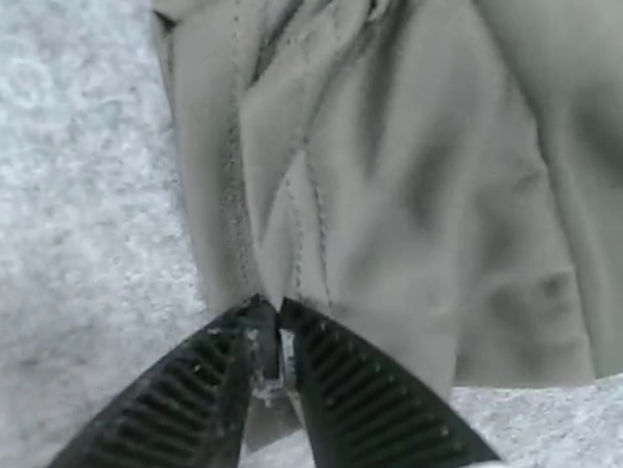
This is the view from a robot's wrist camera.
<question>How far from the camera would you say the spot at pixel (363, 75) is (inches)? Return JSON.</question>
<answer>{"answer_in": 4.7}</answer>
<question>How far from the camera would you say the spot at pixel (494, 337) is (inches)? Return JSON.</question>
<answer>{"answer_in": 6.1}</answer>
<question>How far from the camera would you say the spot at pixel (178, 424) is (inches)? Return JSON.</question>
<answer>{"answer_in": 3.7}</answer>
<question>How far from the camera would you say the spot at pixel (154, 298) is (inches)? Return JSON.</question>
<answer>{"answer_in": 5.6}</answer>
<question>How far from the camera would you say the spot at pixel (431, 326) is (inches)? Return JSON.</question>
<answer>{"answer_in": 5.8}</answer>
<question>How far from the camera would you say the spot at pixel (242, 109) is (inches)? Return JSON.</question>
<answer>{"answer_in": 4.5}</answer>
